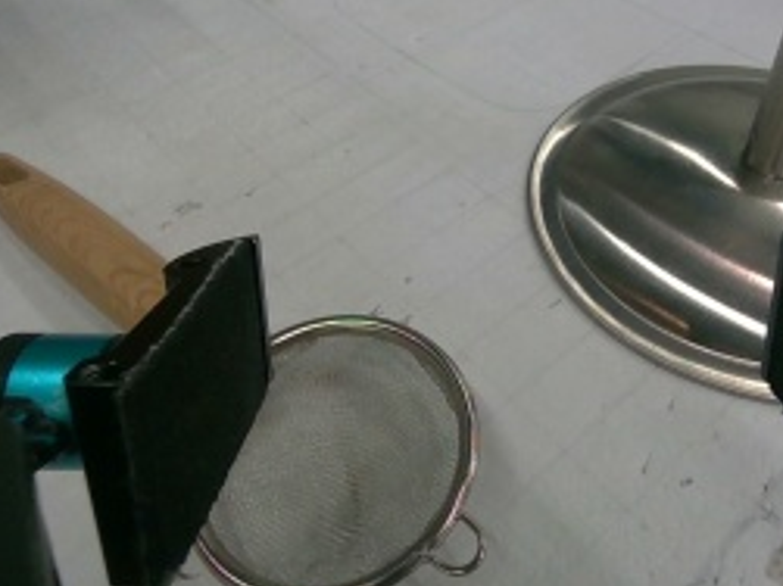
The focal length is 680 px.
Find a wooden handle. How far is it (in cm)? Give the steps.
Location: (79, 241)
Edge pixels: (44, 258), (91, 204)
Apparent span = √((91 − 44)² + (258 − 204)²) = 72 px
Real span ≈ 2.1 cm
Depth = focal length × real span / apparent span = 680 × 2.1 / 72 = 19.8 cm
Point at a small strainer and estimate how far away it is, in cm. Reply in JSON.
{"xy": [338, 509], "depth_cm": 16.2}
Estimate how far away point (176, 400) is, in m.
0.073
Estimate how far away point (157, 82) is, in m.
0.283
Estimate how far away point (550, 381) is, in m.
0.182
